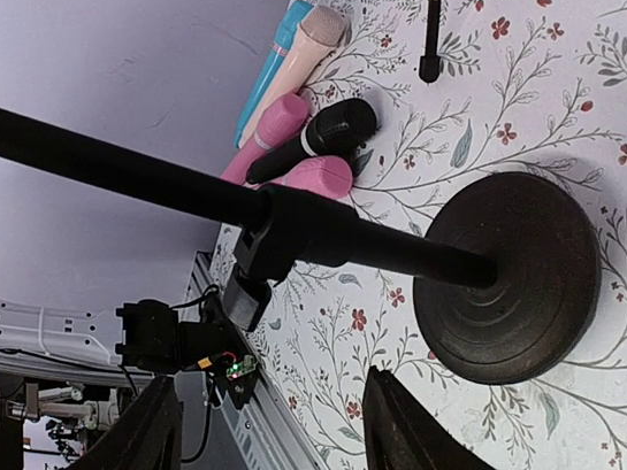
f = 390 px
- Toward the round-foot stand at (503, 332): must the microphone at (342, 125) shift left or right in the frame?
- Right.
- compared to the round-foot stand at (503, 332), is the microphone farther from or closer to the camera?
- Farther.
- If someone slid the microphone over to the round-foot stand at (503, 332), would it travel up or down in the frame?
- Down.
